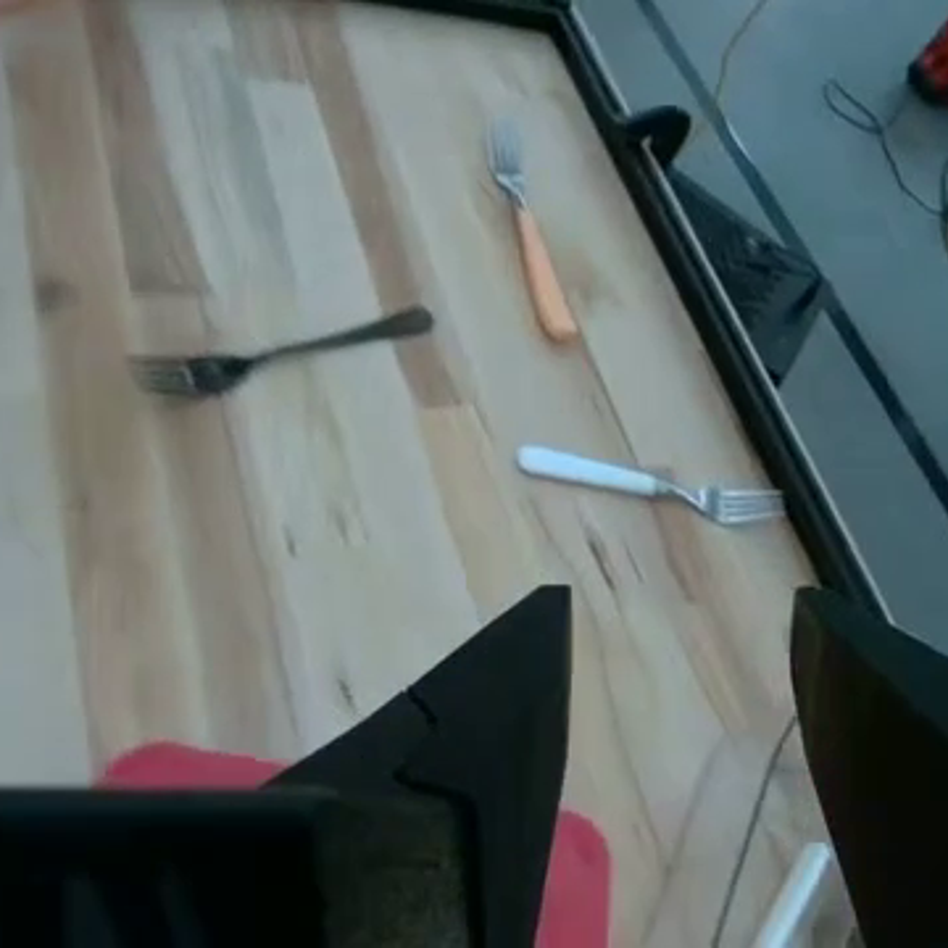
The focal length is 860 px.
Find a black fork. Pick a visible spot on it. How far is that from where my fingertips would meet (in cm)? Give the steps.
Where the fingertips would meet: pixel (686, 623), depth ≈ 10.9 cm
Black fork: pixel (280, 348), depth ≈ 46.4 cm
Forward = object depth - fingertip depth = 46.4 - 10.9 = 35.5 cm
Right of the fingertips ≈ -18.6 cm
Down from the fingertips ≈ -8.9 cm
Distance = √(forward² + right² + down²) = √(35.5² + (-18.6)² + (-8.9)²) = 41.1 cm
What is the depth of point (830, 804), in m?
0.092
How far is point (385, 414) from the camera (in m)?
0.472
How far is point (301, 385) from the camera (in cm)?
45.9
